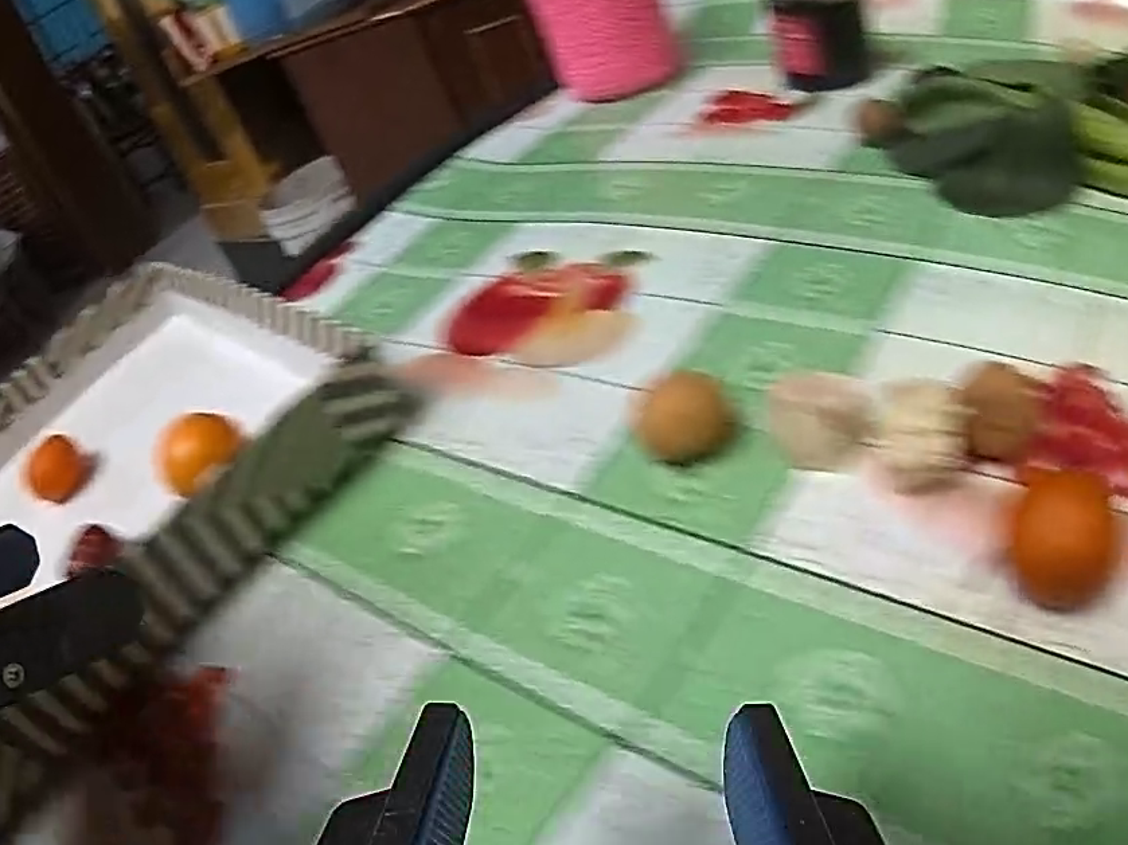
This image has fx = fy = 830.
Suppose the picture is mirrored left-to-right. Is the brown fruit at pixel (686, 418) then to the right or left of the orange at pixel (192, 448)?
Options: left | right
Answer: left
The gripper is over the orange at pixel (192, 448) and must go to the brown fruit at pixel (686, 418). Which way across the image should it move, left or right?
Options: right | left
Answer: right
